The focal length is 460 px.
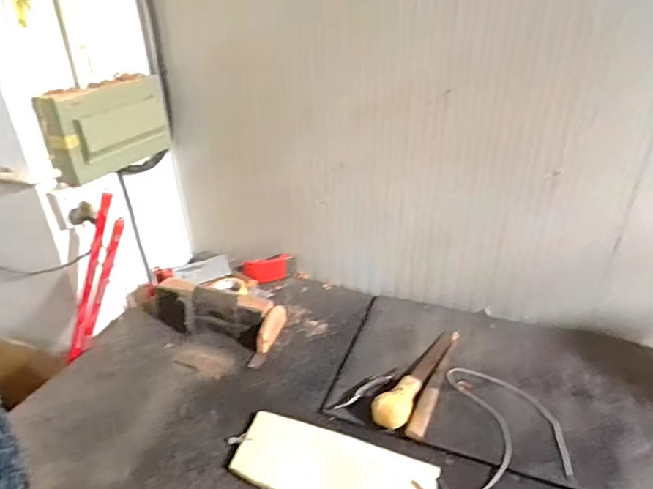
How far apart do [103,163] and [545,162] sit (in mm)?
970

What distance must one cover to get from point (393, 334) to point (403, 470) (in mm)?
330

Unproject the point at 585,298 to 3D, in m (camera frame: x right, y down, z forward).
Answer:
(0.659, 0.137, 1.183)

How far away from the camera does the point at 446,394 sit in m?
0.932

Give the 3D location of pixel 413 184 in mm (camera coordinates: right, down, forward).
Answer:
(211, -145, 1130)

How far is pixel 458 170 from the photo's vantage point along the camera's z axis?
3.507 ft

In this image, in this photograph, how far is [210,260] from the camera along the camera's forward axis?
1413mm

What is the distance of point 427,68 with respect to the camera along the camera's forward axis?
97.3cm

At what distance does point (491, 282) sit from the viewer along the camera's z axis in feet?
3.954

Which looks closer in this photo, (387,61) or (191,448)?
(191,448)

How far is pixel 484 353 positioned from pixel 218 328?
63.9 centimetres

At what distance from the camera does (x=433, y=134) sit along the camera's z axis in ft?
3.455

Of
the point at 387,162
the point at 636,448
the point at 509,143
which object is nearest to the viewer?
the point at 636,448

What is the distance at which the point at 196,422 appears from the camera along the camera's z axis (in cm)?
92.3

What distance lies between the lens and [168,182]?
1.371 metres

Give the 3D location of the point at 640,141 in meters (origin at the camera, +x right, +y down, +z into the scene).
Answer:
(0.579, -0.190, 0.858)

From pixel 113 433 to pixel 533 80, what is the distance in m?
1.050

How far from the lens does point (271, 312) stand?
111.4 centimetres

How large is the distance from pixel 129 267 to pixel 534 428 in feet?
3.501

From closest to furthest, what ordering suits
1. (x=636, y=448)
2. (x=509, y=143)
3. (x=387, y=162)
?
1. (x=636, y=448)
2. (x=509, y=143)
3. (x=387, y=162)

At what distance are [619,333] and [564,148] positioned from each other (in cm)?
56.3

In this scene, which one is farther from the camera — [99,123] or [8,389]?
[8,389]

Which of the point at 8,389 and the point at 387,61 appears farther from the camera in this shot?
the point at 8,389
